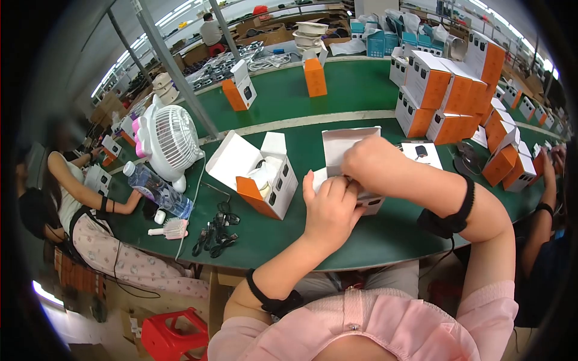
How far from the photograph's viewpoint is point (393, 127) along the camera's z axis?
63.7 centimetres

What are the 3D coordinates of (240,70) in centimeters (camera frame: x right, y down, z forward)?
(-19.2, -38.1, 52.5)

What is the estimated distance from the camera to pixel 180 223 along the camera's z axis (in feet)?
1.406

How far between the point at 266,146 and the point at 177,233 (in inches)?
13.78

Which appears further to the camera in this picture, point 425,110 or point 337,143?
point 425,110

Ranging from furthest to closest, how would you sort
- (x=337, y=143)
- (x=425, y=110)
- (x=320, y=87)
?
(x=320, y=87) → (x=425, y=110) → (x=337, y=143)

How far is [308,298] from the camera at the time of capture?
1.508 ft

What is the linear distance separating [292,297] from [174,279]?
0.688 m

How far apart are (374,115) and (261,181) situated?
40.1cm

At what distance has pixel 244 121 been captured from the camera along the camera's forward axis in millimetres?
695

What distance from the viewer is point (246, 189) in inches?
12.17

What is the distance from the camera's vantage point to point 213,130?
538 millimetres

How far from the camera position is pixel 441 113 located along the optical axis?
0.331m

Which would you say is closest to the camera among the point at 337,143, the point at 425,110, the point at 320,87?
the point at 337,143

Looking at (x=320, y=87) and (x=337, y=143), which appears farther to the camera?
(x=320, y=87)

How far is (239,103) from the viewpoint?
61.2cm

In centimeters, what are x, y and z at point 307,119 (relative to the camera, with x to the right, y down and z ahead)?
(3.0, -19.0, 53.8)

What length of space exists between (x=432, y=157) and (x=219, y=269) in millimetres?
935

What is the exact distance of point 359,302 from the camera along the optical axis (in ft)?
0.746

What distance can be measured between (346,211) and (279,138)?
0.185 meters

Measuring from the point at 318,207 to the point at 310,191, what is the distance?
0.036 m

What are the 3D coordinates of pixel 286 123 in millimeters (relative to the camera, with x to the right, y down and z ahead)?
(-32, -180, 544)
